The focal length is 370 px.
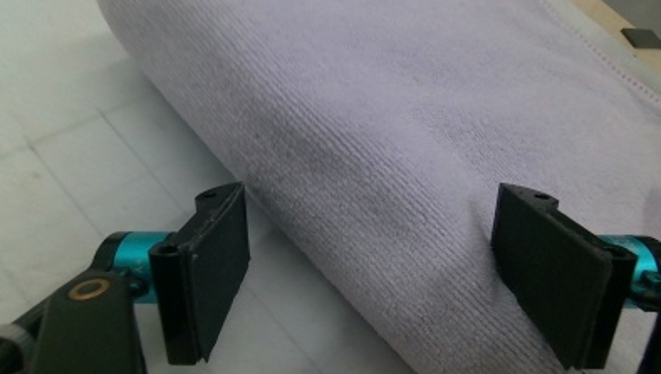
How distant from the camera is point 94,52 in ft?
0.39

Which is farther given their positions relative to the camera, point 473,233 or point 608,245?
point 473,233

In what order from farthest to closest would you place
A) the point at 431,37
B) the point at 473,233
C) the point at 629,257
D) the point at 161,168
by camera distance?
the point at 431,37 > the point at 161,168 > the point at 473,233 > the point at 629,257

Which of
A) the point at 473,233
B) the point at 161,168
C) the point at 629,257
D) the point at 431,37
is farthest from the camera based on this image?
the point at 431,37

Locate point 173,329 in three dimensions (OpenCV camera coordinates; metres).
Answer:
(-0.028, 0.026, 0.065)

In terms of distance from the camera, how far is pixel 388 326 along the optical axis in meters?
0.08

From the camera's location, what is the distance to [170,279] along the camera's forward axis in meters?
0.06

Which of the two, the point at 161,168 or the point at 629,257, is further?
the point at 161,168

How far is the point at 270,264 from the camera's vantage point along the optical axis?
10.5 cm

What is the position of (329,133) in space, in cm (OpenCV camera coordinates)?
(0.0, -1.2, 8.1)

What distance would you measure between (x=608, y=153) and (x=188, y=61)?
0.17m

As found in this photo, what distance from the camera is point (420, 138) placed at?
97 millimetres

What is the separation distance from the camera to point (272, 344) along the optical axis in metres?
0.10

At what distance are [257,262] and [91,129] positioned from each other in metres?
0.06

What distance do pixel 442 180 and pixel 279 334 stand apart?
0.192 ft

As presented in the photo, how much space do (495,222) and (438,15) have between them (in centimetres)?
10.4

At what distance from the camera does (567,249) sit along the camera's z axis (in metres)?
0.07

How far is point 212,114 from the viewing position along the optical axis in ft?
0.29

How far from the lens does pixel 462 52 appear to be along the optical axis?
0.14 metres

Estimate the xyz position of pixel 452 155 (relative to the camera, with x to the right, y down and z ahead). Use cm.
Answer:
(3.5, -0.9, 10.3)

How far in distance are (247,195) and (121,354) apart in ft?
0.22

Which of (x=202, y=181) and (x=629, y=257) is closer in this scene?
(x=629, y=257)

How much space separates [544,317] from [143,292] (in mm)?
79
